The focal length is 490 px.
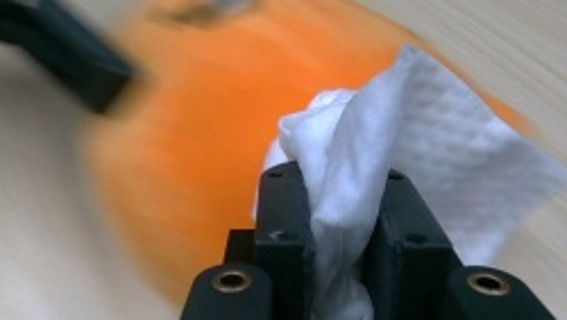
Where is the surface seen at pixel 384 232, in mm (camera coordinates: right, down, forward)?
(16, 11, 78)

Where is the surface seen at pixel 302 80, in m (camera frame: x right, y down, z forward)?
(0.004, -0.019, 0.116)

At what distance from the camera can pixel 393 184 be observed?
93mm

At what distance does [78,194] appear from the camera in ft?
0.71

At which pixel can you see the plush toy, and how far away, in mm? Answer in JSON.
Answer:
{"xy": [209, 132], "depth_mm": 118}

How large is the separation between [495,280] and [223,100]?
0.252 ft

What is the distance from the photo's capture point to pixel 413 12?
0.33 metres

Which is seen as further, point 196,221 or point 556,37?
point 556,37

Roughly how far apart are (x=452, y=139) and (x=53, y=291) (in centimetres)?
15.5

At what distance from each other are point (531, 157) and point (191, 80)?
0.09 m

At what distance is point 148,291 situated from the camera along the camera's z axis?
186mm

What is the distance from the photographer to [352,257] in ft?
0.28

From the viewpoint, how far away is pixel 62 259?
194 mm

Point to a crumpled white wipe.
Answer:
(388,166)

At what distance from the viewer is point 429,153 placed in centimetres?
10.7

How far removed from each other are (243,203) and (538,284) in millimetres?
143

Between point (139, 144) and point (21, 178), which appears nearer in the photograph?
point (139, 144)

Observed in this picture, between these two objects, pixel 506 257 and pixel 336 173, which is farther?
pixel 506 257

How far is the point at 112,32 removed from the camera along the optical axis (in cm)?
30.4
